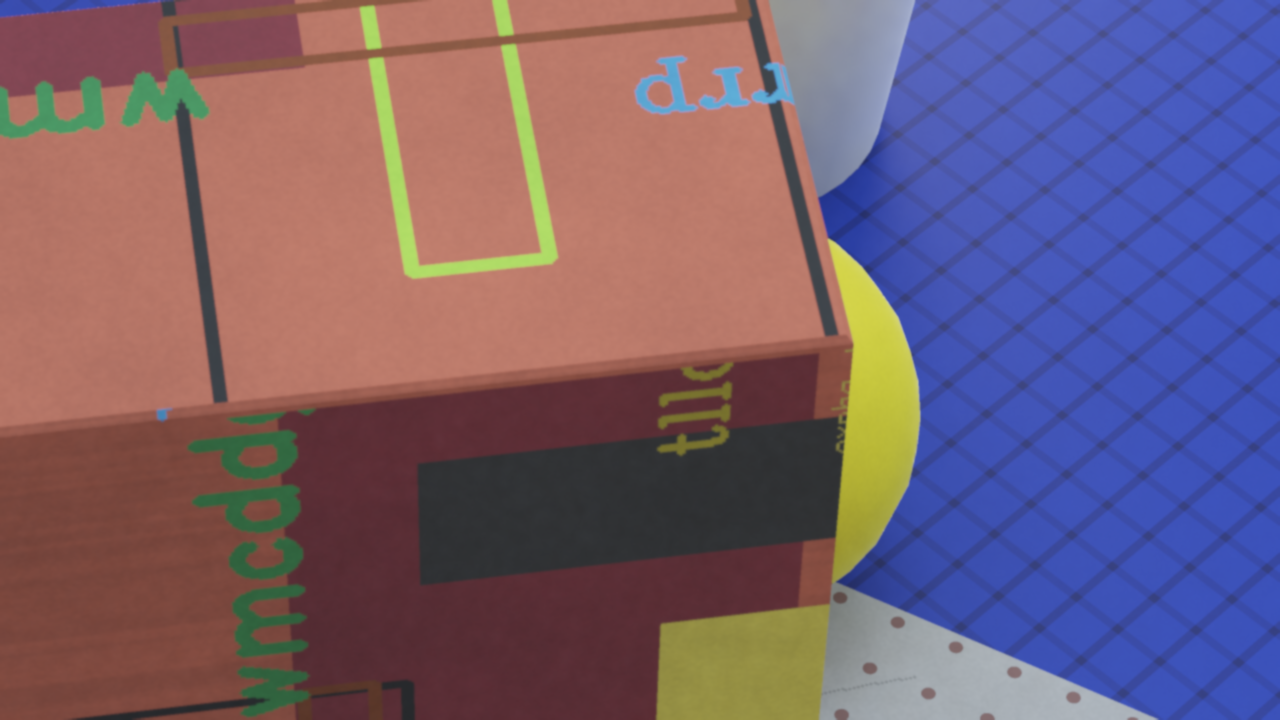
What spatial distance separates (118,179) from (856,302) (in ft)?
0.69

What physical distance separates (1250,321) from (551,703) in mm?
264

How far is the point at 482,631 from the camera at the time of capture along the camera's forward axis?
52.8cm

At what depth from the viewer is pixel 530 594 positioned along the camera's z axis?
20.63 inches

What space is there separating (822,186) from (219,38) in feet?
0.90

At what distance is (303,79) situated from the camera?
1.708 feet

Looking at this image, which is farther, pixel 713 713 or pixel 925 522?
pixel 925 522

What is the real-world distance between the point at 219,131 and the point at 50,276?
0.092 ft

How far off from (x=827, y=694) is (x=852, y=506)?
0.04 m

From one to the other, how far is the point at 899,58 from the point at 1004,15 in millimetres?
22

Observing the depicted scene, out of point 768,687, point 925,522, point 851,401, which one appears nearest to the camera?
point 768,687

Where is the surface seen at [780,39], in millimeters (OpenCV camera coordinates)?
(23, -53, 745)

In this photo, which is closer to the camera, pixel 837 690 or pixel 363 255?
pixel 363 255

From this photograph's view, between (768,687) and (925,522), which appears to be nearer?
(768,687)

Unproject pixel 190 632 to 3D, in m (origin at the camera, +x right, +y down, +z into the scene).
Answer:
(-0.051, 0.031, 0.519)

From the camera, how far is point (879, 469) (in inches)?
27.40

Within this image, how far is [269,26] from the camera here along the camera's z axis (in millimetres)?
526

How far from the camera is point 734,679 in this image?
54.4 centimetres

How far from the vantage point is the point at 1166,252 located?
78.4 centimetres

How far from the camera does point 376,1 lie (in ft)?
1.74

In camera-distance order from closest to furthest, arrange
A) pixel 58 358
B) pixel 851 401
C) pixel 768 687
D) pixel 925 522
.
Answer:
pixel 58 358, pixel 768 687, pixel 851 401, pixel 925 522

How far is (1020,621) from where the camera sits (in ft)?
2.40

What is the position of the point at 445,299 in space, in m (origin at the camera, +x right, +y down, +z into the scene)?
(-0.021, -0.007, 0.500)
